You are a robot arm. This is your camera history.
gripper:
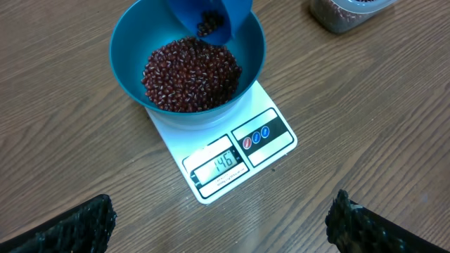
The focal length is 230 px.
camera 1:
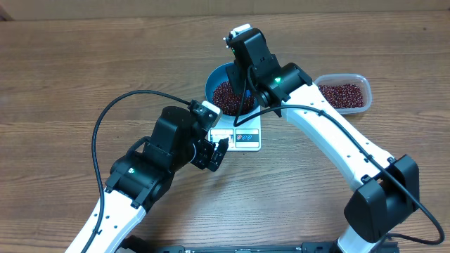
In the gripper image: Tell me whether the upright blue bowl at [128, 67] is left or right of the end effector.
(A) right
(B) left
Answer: B
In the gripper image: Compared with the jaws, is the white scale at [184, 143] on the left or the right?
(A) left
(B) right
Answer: A
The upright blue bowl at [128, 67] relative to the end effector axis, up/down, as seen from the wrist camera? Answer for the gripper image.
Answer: Up: 19 millimetres.
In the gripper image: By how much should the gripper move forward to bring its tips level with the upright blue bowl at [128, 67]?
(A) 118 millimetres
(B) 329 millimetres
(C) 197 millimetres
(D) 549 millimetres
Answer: C
